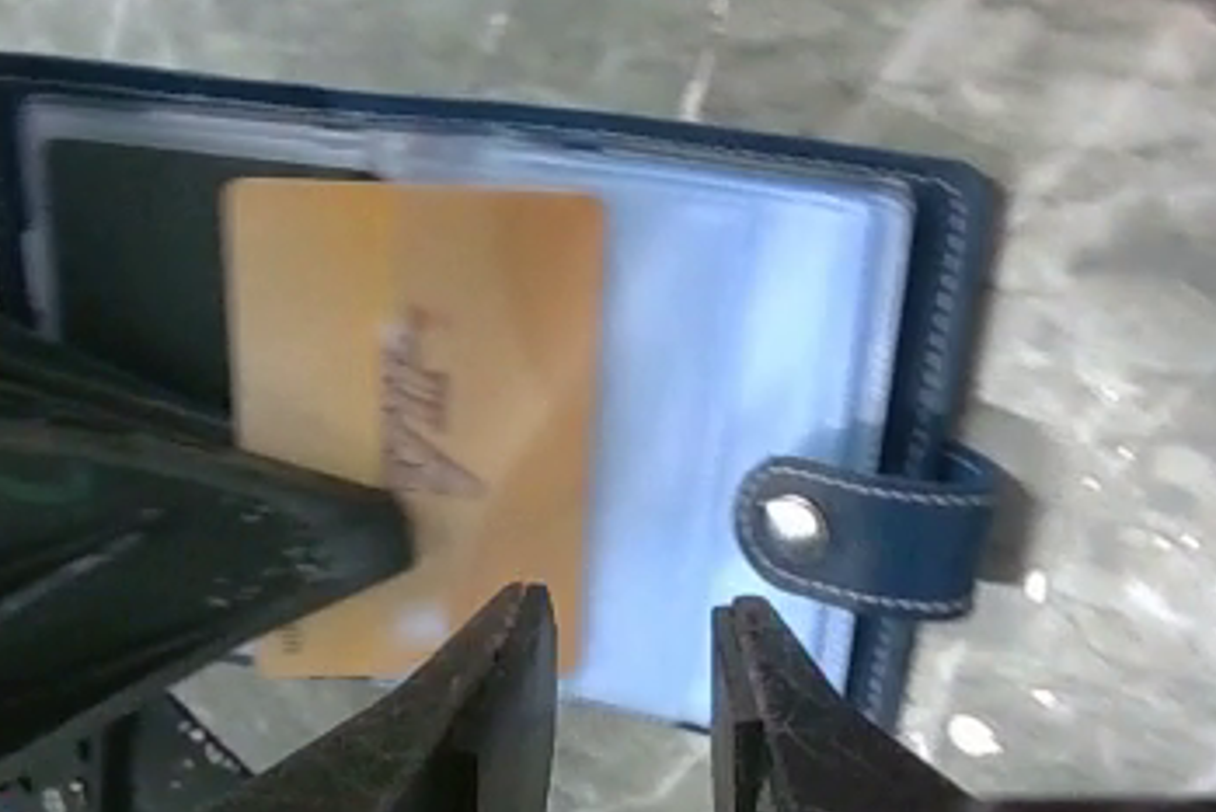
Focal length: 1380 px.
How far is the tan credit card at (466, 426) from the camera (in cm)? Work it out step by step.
True span ≈ 5.5 cm
Edges: (238, 426), (590, 426)
Apparent span = 590 - 238 = 352 px
Distance from the camera = focal length * true span / apparent span = 1380 * 5.5 / 352 = 21.6 cm
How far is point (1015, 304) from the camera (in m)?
0.199
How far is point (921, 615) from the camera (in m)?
0.202
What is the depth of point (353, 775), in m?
0.091
